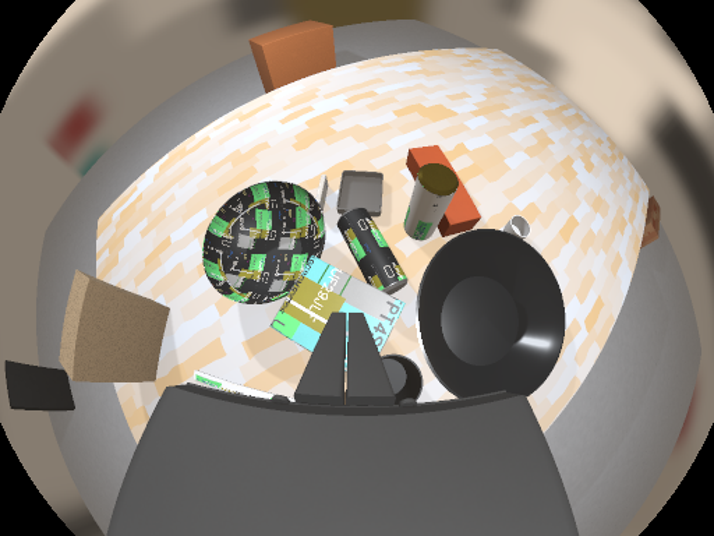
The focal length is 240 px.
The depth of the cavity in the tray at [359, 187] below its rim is 14 millimetres.
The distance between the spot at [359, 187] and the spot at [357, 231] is 126 millimetres.
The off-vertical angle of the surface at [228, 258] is 46 degrees.
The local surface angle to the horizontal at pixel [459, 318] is 0 degrees.
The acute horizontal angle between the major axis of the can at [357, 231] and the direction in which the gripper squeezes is 63 degrees.
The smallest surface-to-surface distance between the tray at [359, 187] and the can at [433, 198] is 41 millimetres.
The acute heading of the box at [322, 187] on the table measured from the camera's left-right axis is 84 degrees.
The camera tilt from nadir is 19 degrees.
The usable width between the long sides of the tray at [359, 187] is 71 millimetres.
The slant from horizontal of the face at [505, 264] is 50 degrees.
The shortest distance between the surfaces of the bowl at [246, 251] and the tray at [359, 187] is 48 millimetres.
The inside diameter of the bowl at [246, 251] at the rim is 192 millimetres.
